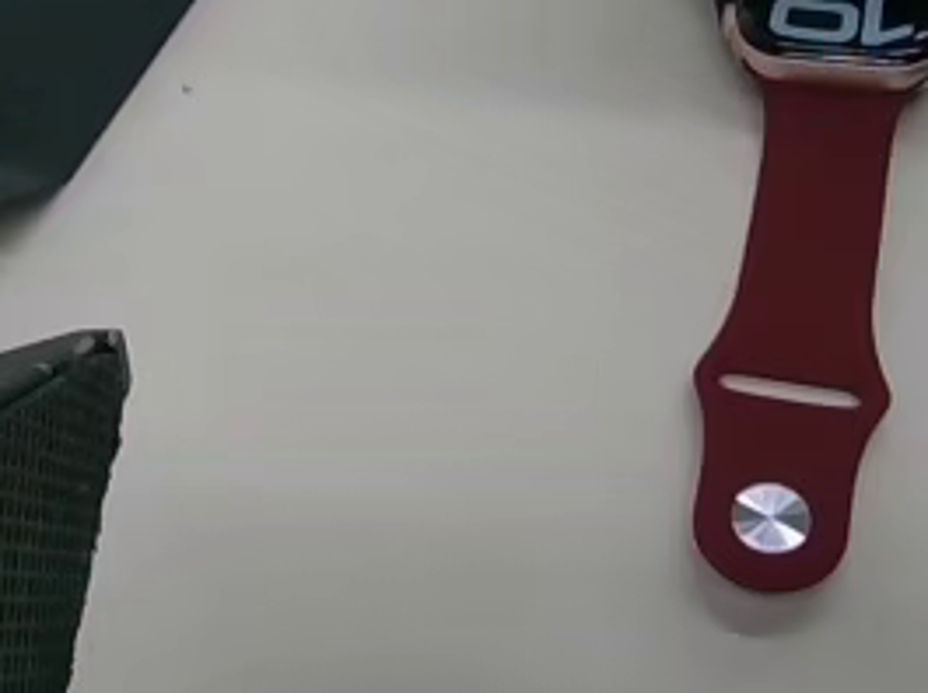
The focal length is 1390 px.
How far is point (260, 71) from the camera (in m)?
0.291
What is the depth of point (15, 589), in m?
0.081
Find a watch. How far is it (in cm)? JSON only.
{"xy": [842, 29], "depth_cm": 24.7}
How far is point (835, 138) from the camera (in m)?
0.243
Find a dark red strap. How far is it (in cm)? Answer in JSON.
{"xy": [803, 320], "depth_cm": 22.3}
